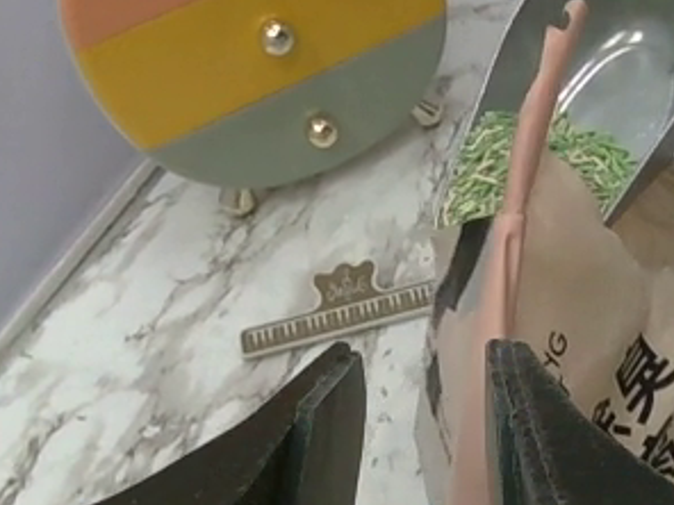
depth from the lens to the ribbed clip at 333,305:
22in
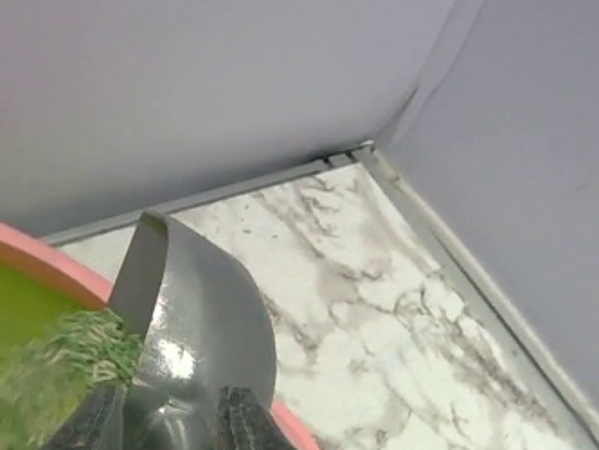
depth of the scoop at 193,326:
6in
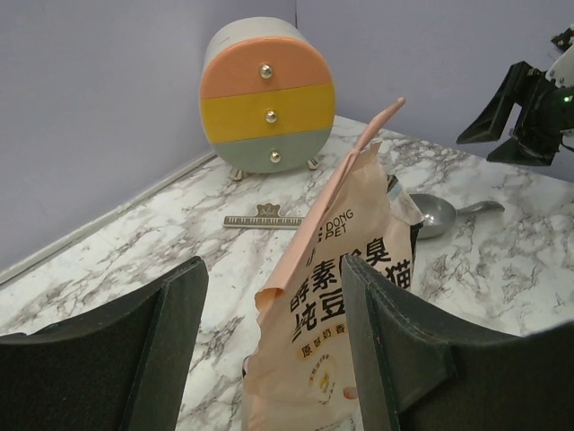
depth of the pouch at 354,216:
10in
